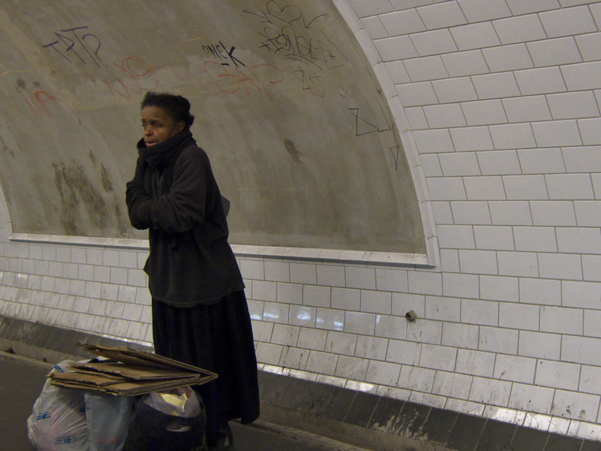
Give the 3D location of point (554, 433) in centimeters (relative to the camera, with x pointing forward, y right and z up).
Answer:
(379, 127, -104)

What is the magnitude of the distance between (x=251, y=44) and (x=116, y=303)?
2.83 meters

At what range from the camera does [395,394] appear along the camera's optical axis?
14.7 ft

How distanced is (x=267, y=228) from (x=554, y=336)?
2303 mm

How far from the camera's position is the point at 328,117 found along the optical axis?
15.5 feet

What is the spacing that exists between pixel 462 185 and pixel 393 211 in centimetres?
58

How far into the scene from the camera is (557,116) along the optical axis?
363 centimetres

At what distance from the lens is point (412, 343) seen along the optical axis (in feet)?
14.9

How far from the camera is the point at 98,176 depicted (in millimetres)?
6834

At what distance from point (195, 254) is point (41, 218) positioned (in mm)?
4096

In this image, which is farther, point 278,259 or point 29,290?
point 29,290

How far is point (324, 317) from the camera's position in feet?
16.5

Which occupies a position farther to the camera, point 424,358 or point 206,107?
point 206,107

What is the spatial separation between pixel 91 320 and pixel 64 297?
1.76ft

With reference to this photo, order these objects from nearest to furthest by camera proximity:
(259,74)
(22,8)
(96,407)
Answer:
(96,407)
(259,74)
(22,8)

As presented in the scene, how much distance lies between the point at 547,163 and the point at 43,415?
2887mm

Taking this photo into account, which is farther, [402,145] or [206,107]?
[206,107]

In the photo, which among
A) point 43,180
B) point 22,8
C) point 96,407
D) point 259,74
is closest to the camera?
point 96,407

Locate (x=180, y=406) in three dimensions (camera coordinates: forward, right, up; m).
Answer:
(3.74, -0.56, -0.86)

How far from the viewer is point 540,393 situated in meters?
3.93

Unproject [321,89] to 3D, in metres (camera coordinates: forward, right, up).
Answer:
(4.61, 0.13, 0.81)

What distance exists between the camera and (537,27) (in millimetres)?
3480

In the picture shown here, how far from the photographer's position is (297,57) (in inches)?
181
